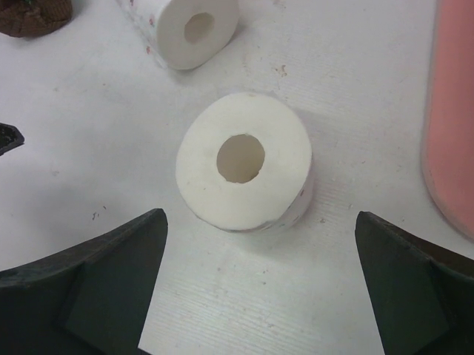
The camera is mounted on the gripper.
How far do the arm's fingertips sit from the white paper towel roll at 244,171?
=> roughly 11.9 cm
